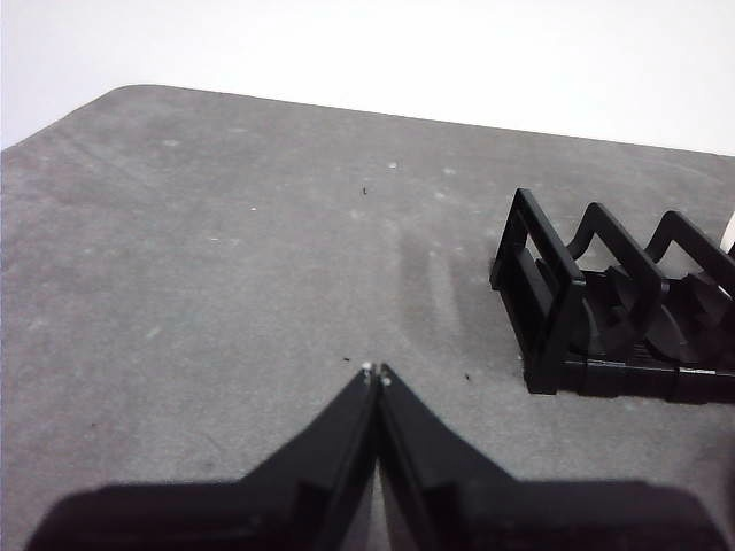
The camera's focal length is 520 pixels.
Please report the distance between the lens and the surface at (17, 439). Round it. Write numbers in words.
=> Twenty-three centimetres
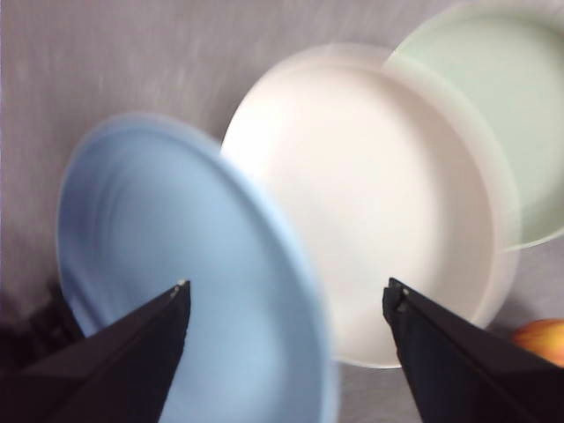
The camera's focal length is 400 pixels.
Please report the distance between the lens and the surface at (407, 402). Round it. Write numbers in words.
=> Thirty-one centimetres
